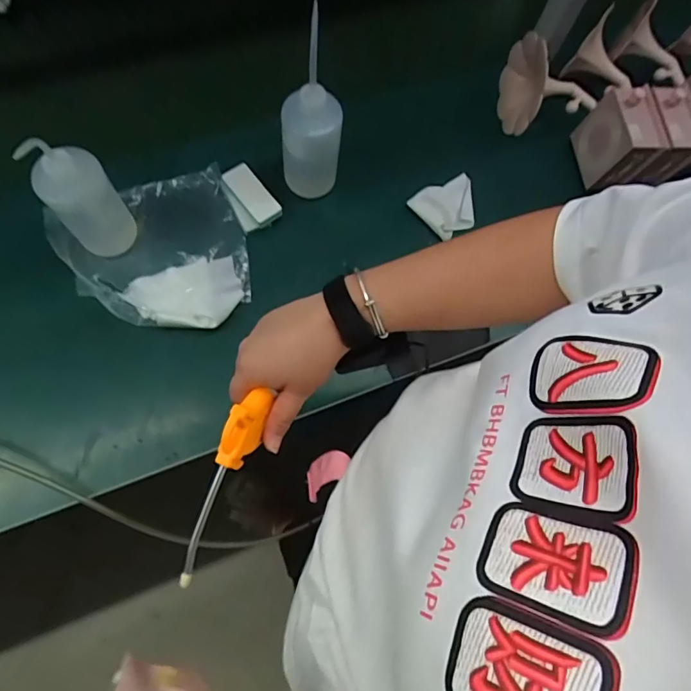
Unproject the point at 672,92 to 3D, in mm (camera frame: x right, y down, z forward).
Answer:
(448, -347, 677)

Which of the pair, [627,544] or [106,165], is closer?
[627,544]

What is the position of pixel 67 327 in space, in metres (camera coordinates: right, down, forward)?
(-0.365, -0.023, 0.648)

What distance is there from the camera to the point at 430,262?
0.399 m

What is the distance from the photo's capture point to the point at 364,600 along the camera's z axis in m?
0.287

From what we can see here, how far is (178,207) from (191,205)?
0.018 meters

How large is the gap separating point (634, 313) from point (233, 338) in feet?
1.702

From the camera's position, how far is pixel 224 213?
0.700 meters

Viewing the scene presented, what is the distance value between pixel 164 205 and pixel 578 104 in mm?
636

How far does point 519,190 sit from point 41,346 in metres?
0.891

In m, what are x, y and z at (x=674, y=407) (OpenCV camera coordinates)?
(0.126, 0.024, 0.190)

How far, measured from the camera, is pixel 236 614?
0.967 m

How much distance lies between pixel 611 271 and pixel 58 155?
0.543 meters

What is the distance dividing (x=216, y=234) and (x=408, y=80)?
1.145 ft

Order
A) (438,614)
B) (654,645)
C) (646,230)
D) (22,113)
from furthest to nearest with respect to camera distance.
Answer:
(22,113) > (646,230) > (438,614) > (654,645)

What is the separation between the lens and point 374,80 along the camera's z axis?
751 mm

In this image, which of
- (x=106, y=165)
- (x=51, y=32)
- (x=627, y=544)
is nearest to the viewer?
(x=627, y=544)

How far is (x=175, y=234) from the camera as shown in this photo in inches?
27.23

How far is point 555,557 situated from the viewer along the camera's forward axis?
0.636ft

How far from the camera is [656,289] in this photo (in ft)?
0.786

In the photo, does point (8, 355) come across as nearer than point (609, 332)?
No

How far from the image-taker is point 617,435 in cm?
19.6

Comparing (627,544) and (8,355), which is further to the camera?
(8,355)
